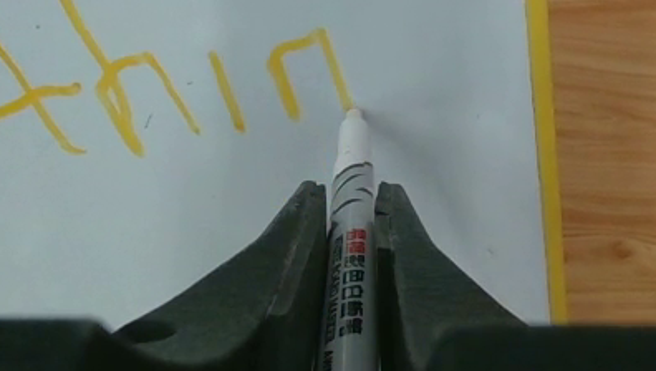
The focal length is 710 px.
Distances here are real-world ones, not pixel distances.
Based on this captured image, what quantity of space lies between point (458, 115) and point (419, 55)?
2.1 centimetres

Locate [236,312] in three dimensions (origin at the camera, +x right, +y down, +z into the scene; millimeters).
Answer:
(-10, 14, 86)

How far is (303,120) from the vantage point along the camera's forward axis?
0.200m

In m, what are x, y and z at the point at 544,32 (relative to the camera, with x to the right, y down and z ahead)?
(0.058, -0.041, 0.184)

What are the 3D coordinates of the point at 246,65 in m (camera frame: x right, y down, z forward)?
(-0.022, -0.033, 0.192)

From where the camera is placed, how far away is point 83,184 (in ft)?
0.700

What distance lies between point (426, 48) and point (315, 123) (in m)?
0.038

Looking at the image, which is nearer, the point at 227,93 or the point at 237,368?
the point at 237,368

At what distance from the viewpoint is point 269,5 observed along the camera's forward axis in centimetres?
18.2

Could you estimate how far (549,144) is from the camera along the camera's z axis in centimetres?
20.4

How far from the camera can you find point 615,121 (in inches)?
13.51

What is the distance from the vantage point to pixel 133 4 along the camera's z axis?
0.181 m

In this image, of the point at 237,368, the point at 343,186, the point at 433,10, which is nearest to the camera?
the point at 237,368

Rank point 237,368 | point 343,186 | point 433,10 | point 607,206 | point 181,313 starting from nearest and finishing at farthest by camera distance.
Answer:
point 237,368 → point 181,313 → point 343,186 → point 433,10 → point 607,206

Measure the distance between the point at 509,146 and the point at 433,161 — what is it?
2.2cm

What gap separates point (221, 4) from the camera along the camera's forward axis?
0.597 feet

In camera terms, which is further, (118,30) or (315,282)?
(118,30)

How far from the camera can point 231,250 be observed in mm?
227

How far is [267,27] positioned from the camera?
0.609 feet

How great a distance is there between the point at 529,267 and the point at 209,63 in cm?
11.9

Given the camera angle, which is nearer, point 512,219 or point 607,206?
point 512,219

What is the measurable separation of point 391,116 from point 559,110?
182 mm

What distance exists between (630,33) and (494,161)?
0.200m
